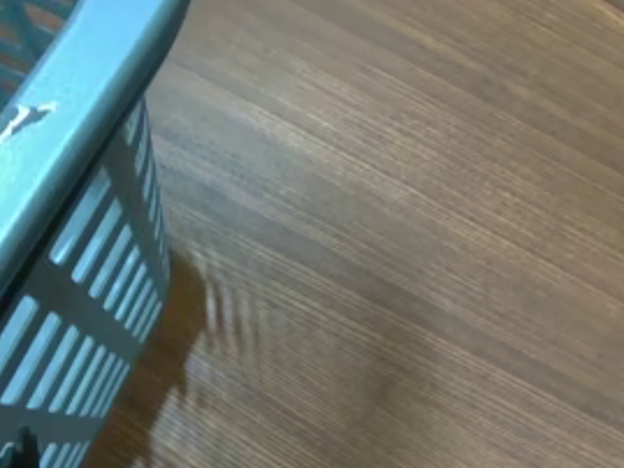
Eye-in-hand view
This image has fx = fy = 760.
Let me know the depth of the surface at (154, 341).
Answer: Approx. 404 millimeters
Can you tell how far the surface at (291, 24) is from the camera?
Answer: Approx. 463 millimeters
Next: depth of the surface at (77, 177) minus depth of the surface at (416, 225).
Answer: Approx. -292 millimeters
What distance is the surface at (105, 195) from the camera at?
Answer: Approx. 211 millimeters
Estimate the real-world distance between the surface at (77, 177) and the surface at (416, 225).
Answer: Approx. 308 millimeters
